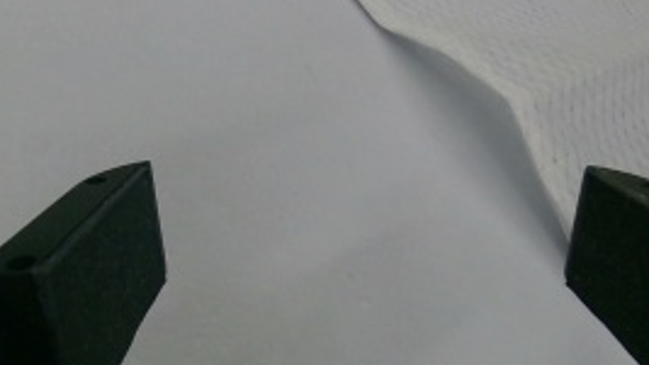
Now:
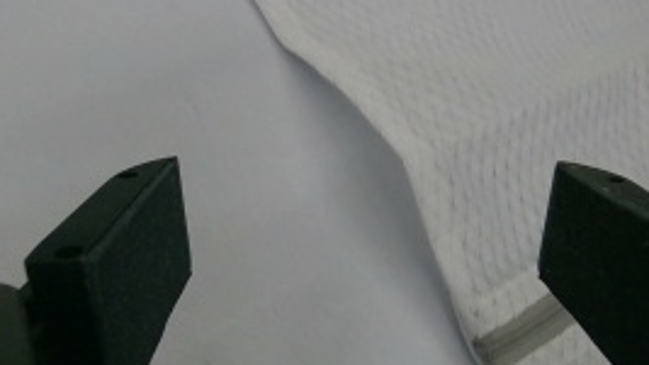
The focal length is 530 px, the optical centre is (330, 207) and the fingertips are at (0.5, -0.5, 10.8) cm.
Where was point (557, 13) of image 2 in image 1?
out of view
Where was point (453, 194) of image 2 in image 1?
[554, 132]
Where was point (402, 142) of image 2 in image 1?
[505, 88]
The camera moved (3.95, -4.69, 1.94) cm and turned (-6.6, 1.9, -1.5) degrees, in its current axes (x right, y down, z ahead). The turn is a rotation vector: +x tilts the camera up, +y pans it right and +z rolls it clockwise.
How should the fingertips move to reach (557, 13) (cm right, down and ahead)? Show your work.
Match in image 1: out of view, so can't triangulate
Depth by eye ~ 25.8 cm
Right of the camera = (x - centre x) * depth / focal length = (557 - 330) * 25.8 / 530 = 11.1 cm
Down from the camera = (y - centre y) * depth / focal length = (13 - 207) * 25.8 / 530 = -9.4 cm
Offset = (right, down, depth) - fingertips = (11.1, -9.4, 25.8) - (0.5, -0.5, 10.8) = (10.6, -8.9, 15.0) cm
If I closed now, would that point be between the fingertips? no
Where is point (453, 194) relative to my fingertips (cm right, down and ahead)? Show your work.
Match in image 1: (554, 132)
Lens distortion: small
Without the rotation = (554, 132) rotated by (6.6, -1.9, 1.5) degrees = (541, 76)
Disparity in y = 76 - 194 = -118 px
Pixels from centre = 76 - 207 = -131 px
Depth = (focal length * move down - pixels from centre * move ahead) / disparity = (530 * (-4.69) - (-131) * 1.94) / (-118) = (-2485.7 - (-254.14)) / (-118) = -2231.56 / (-118) = 18.9 cm
Right of the camera = (x - centre x) * depth / focal length = (453 - 330) * 18.9 / 530 = 4.4 cm
Down from the camera = (y - centre y) * depth / focal length = (194 - 207) * 18.9 / 530 = -0.5 cm
Offset = (right, down, depth) - fingertips = (4.4, -0.5, 18.9) - (0.5, -0.5, 10.8) = (3.9, 0.0, 8.1) cm
If I closed now, would that point be between the fingertips? no
